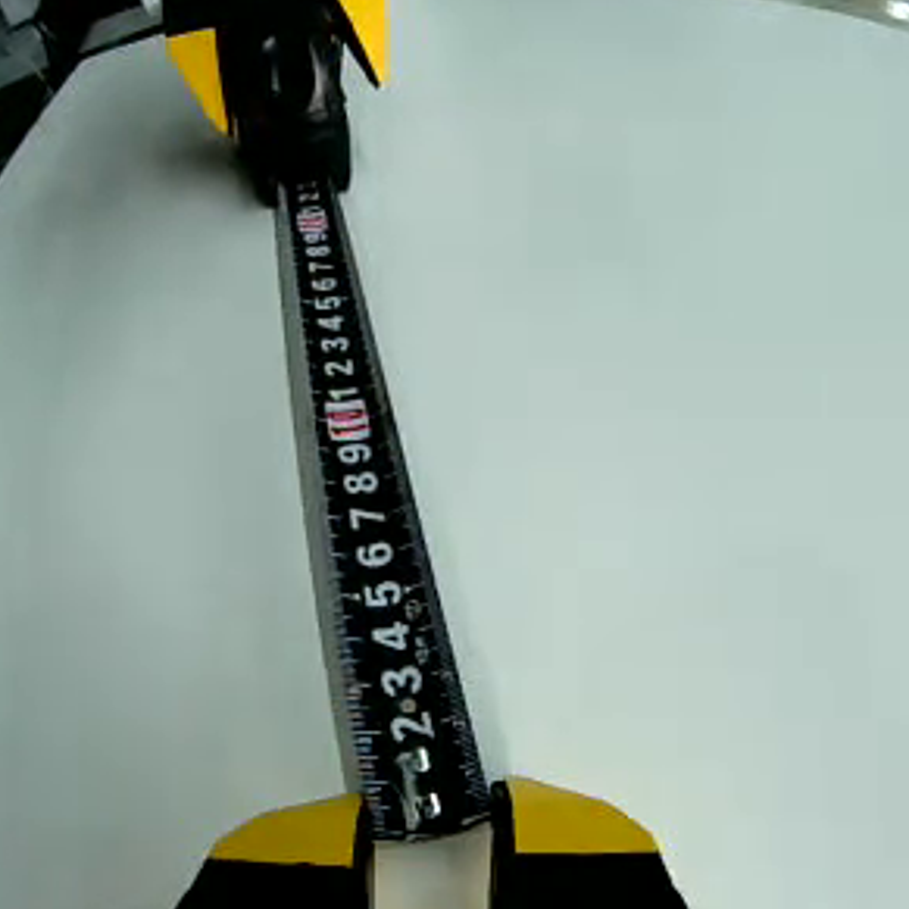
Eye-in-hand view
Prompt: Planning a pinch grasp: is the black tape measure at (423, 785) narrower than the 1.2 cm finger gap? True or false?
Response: false

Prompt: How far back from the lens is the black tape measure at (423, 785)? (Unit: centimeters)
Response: Close to 11 cm.

